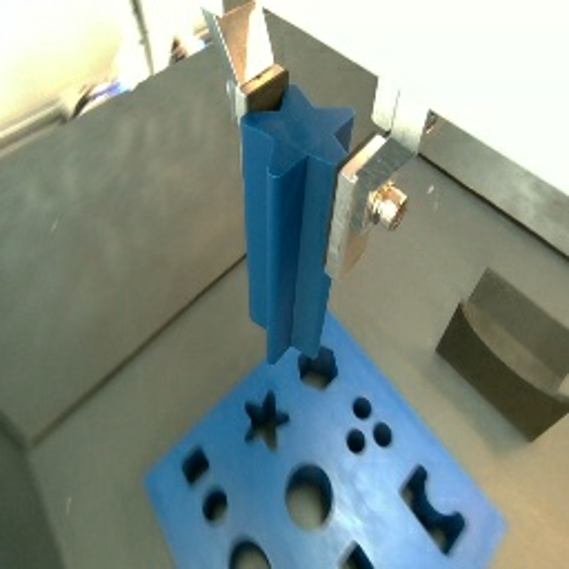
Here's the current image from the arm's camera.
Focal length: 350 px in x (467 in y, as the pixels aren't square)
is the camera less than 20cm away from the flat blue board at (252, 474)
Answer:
No.
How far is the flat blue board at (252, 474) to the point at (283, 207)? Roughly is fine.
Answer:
From the flat blue board at (252, 474) to the point at (283, 207) it is 25cm.
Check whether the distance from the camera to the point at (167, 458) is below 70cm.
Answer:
Yes.
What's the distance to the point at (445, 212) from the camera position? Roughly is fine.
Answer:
The point at (445, 212) sits 54cm from the camera.
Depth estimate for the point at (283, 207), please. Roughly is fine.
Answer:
The camera sees the point at (283, 207) at a depth of 12cm.
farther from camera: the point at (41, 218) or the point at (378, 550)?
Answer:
Of the point at (41, 218) and the point at (378, 550), the more distant from the viewpoint is the point at (41, 218).
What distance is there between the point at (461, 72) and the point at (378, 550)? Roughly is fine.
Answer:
distance from the point at (461, 72) to the point at (378, 550) is roughly 29cm
